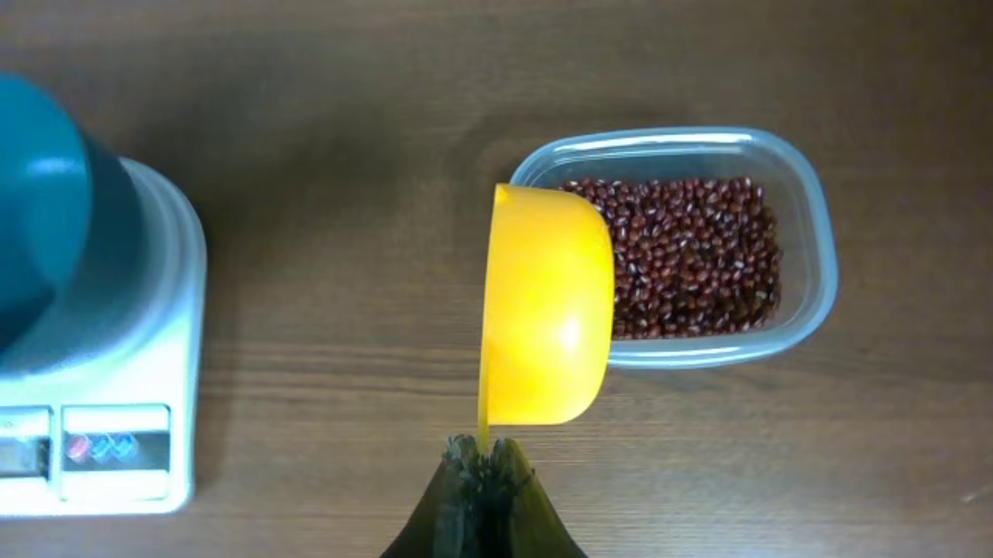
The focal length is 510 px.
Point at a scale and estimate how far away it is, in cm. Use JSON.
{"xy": [98, 374], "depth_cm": 30.3}
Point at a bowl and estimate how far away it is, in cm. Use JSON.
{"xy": [660, 154], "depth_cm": 26.9}
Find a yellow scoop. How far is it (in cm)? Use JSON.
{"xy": [543, 324], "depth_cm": 9.7}
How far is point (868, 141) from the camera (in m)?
0.332
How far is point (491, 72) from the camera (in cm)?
36.1
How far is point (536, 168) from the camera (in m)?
0.262
